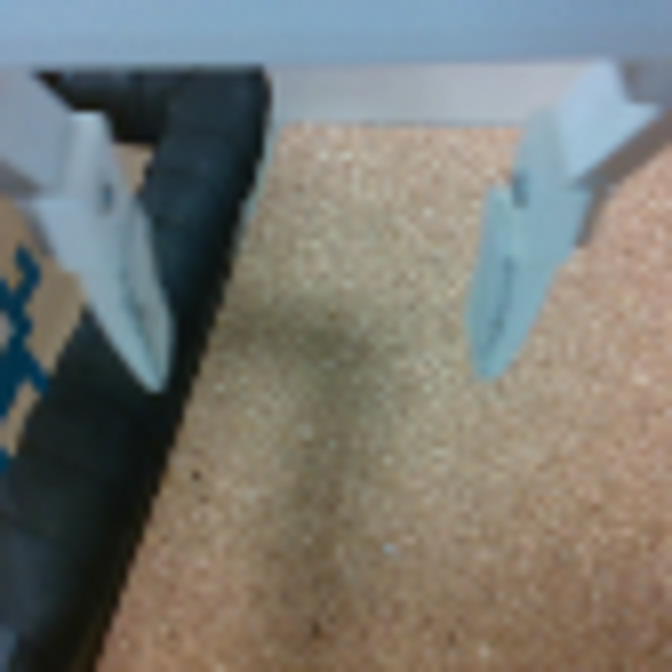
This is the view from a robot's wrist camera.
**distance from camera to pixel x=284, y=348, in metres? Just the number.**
0.378

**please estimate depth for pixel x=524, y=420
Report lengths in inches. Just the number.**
13.5

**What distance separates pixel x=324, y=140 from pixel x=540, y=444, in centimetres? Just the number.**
21.4

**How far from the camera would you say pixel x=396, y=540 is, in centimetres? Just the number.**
31.8

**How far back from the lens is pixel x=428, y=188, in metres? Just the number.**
0.427

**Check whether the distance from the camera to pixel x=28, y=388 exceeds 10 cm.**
yes

